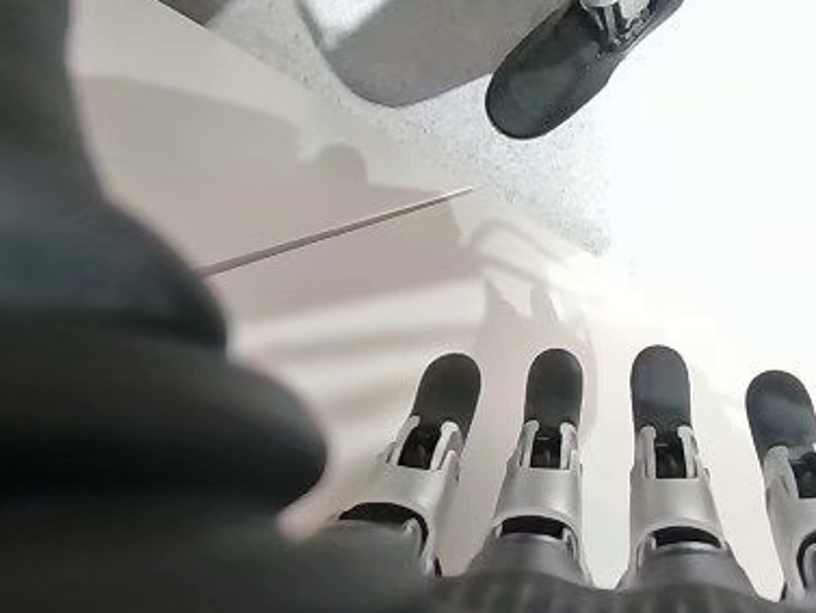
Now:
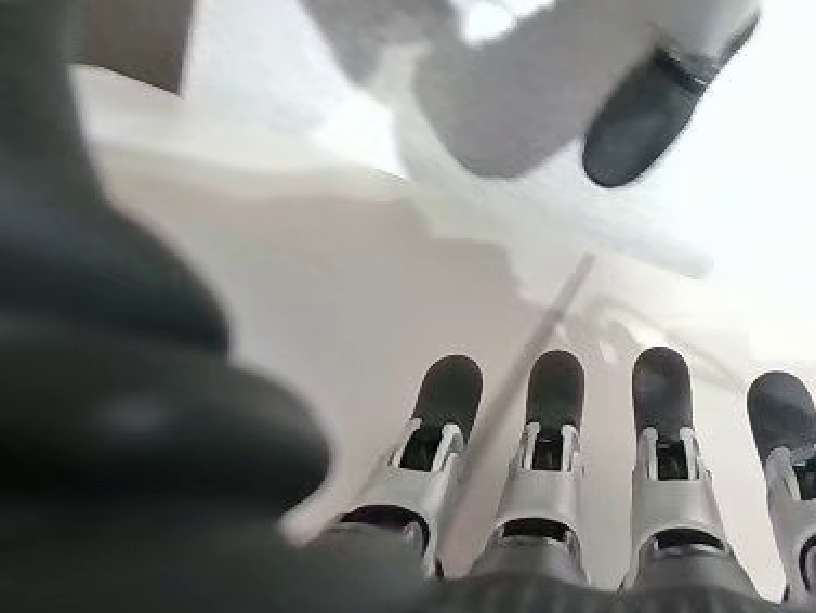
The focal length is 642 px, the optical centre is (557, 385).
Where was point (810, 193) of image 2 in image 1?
[708, 185]
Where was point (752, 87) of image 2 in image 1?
[669, 64]
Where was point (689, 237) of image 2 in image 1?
[584, 205]
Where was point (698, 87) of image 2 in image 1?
[614, 48]
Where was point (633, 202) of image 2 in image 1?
[532, 154]
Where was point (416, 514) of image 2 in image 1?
on the gripper
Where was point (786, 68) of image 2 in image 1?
[705, 51]
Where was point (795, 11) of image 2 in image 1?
out of view
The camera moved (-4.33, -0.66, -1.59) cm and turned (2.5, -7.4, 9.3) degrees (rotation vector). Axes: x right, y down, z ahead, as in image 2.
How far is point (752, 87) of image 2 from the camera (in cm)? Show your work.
In image 1: (669, 64)
Lens distortion: small
Corrected for the turn = (669, 64) rotated by (-2.5, 7.4, -9.3) degrees = (701, 70)
Disparity in x = 701 - 752 = -51 px
Pixels from centre = 701 - 557 = 144 px
Depth = (focal length * move right - pixels from centre * move ahead) / disparity = (642 * (-4.33) - 144 * (-1.59)) / (-51) = (-2779.86 - (-228.96)) / (-51) = -2550.9 / (-51) = 50.0 cm
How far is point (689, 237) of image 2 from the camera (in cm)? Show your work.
In image 1: (584, 205)
Lens distortion: small
Corrected for the turn = (584, 205) rotated by (-2.5, 7.4, -9.3) degrees = (639, 224)
Disparity in x = 639 - 689 = -50 px
Pixels from centre = 639 - 557 = 82 px
Depth = (focal length * move right - pixels from centre * move ahead) / disparity = (642 * (-4.33) - 82 * (-1.59)) / (-50) = (-2779.86 - (-130.38)) / (-50) = -2649.48 / (-50) = 53.0 cm
